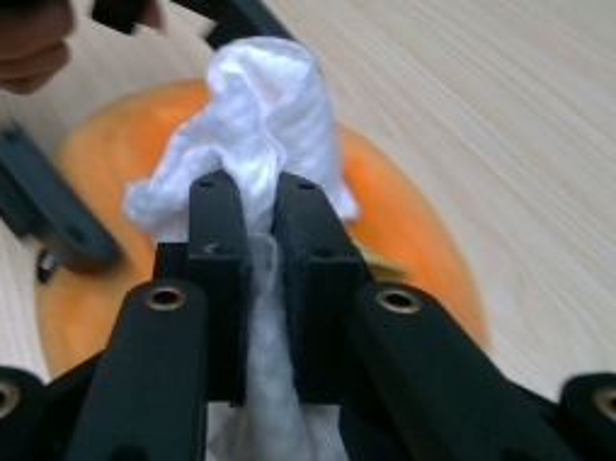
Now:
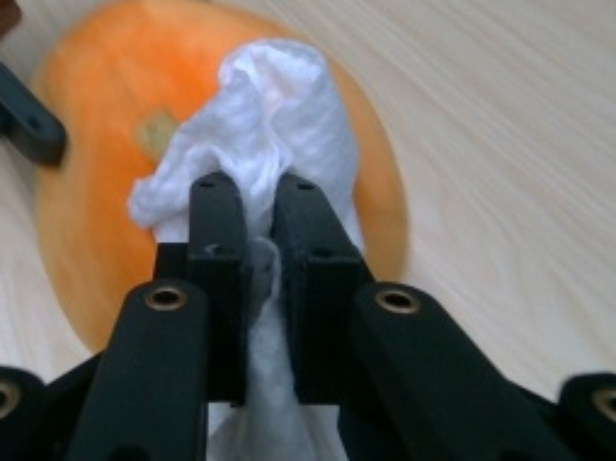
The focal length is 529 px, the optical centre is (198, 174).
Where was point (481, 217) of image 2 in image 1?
[567, 314]
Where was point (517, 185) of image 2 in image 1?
[602, 281]
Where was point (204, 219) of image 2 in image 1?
on the gripper
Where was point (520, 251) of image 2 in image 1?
[613, 357]
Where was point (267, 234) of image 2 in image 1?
moved
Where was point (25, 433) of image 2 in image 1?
on the gripper
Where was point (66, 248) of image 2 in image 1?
hidden
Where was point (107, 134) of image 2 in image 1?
hidden
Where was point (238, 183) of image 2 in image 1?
moved
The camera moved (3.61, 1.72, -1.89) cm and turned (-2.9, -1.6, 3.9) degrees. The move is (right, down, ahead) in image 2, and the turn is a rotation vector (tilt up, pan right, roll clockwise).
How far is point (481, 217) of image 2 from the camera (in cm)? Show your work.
Same point in image 1: (567, 314)
Lens distortion: small
Without the rotation = (567, 314) rotated by (2.9, 1.6, -3.9) degrees = (593, 262)
Disparity in x = 593 - 481 = 112 px
Pixels from centre = 593 - 198 = 395 px
Depth = (focal length * move right - pixels from centre * move ahead) / disparity = (529 * 3.61 - 395 * (-1.89)) / 112 = (1909.69 - (-746.55)) / 112 = 2656.24 / 112 = 23.7 cm
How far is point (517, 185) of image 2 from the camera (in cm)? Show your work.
Same point in image 1: (602, 281)
Lens distortion: small
Without the rotation = (602, 281) rotated by (2.9, 1.6, -3.9) degrees = (628, 227)
Disparity in x = 628 - 517 = 111 px
Pixels from centre = 628 - 198 = 430 px
Depth = (focal length * move right - pixels from centre * move ahead) / disparity = (529 * 3.61 - 430 * (-1.89)) / 111 = (1909.69 - (-812.7)) / 111 = 2722.39 / 111 = 24.5 cm
